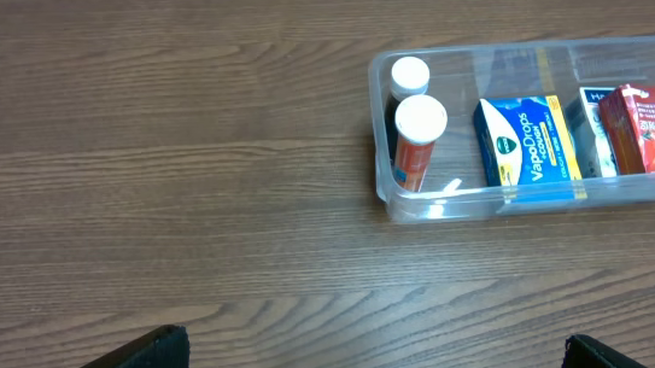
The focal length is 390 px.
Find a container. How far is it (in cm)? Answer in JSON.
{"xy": [539, 68], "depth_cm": 35.8}
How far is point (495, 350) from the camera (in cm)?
34.6
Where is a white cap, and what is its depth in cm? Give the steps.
Position in the image: (422, 116)
Edges: (402, 101), (438, 137)
Size in pixels = √((438 − 402)² + (137 − 101)²) = 51 px
Actual size ≈ 3.4 cm
Depth = focal length × actual size / size in pixels = 390 × 3.4 / 51 = 26.0 cm
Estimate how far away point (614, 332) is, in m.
0.356
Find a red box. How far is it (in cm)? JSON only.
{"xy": [647, 112], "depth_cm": 34.1}
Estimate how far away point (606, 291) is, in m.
0.368
